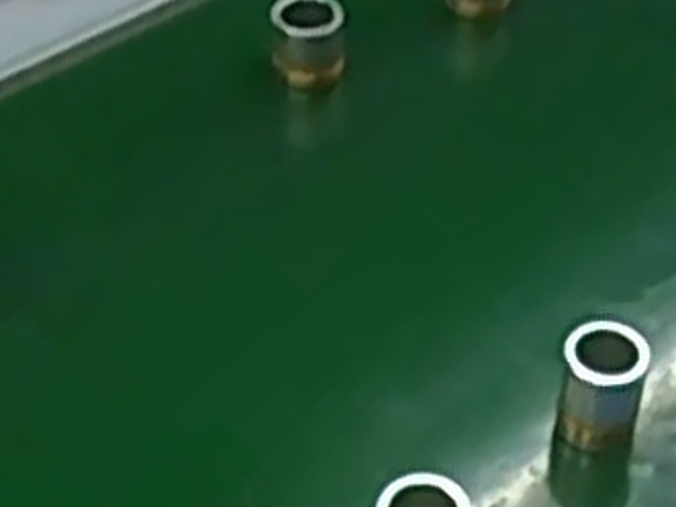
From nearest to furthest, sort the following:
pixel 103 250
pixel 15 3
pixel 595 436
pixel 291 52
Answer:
1. pixel 595 436
2. pixel 103 250
3. pixel 291 52
4. pixel 15 3

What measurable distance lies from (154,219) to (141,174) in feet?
0.070

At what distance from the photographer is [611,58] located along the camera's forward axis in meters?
0.535

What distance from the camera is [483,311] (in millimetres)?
435

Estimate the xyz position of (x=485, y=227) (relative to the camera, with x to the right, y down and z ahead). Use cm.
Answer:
(4.8, -0.8, 46.3)

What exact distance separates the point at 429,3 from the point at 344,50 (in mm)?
41

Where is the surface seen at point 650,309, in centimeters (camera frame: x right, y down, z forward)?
(9.6, 1.7, 43.1)

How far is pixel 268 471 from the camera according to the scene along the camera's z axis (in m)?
0.394

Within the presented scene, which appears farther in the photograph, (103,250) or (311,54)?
(311,54)

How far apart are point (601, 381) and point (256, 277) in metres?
0.121

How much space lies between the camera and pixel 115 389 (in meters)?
0.415

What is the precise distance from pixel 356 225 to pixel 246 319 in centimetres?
5.3

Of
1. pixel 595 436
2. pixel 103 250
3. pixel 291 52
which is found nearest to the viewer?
pixel 595 436

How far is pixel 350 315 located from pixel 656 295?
96 mm

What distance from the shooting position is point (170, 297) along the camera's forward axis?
0.438 m

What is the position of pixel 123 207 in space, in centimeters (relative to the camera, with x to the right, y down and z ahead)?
(-7.0, -1.5, 46.4)

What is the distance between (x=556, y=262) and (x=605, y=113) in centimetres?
8.4

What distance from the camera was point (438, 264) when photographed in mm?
448

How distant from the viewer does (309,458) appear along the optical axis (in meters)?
0.396

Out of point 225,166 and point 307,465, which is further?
point 225,166

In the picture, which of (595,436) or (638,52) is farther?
(638,52)

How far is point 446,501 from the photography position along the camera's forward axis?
13.65 inches

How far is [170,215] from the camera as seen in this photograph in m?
0.463
